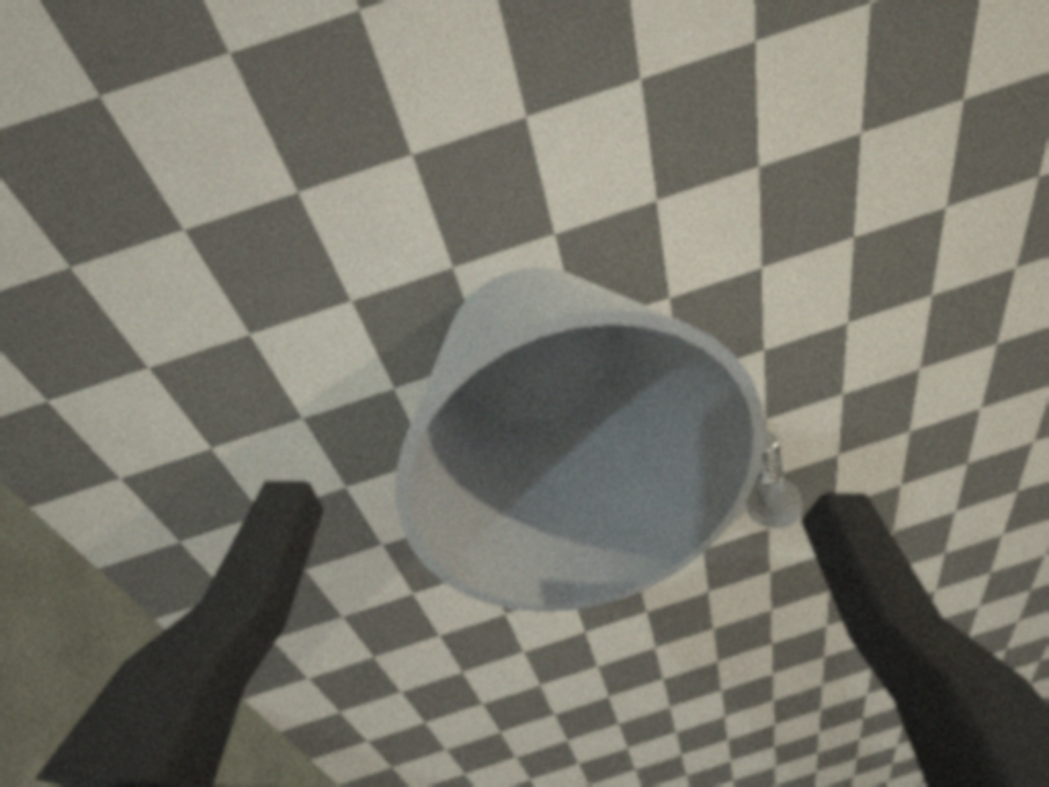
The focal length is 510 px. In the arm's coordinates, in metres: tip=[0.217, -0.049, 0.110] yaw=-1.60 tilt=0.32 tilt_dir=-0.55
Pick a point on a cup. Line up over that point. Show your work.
Cup: at (574, 445)
Going straight down, the gripper lands at: (513, 349)
Error right in the picture ~ 0.020 m
Error up in the picture ~ -0.031 m
Picture right, in the arm's axes = (cos(yaw), sin(yaw)) = (cos(-1.60), sin(-1.60)) = (-0.029, -1.000)
Picture up, in the arm's axes = (-sin(yaw), cos(yaw)) = (1.000, -0.029)
Move = error right * picture right + error up * picture up = 0.020 * (-0.029, -1.000) + (-0.031) * (1.000, -0.029) = (-0.032, -0.019) m
Target = tip + move = (0.217, -0.049) + (-0.032, -0.019) = (0.185, -0.068) m
Length of the move = sqrt((-0.032)**2 + (-0.019)**2) = 0.037 m
Lined up already (within 0.02 m)? 0.037 >= 0.02, so no
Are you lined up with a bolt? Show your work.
Bolt: at (771, 492)
Going straight down, the gripper lands at: (513, 349)
Error right in the picture ~ 0.110 m
Error up in the picture ~ -0.066 m
Picture right, in the arm's axes = (cos(yaw), sin(yaw)) = (cos(-1.60), sin(-1.60)) = (-0.029, -1.000)
Picture up, in the arm's axes = (-sin(yaw), cos(yaw)) = (1.000, -0.029)
Move = error right * picture right + error up * picture up = 0.110 * (-0.029, -1.000) + (-0.066) * (1.000, -0.029) = (-0.069, -0.108) m
Target = tip + move = (0.217, -0.049) + (-0.069, -0.108) = (0.148, -0.157) m
Length of the move = sqrt((-0.069)**2 + (-0.108)**2) = 0.128 m
Lined up (within 0.02 m)? 0.128 >= 0.02, so no
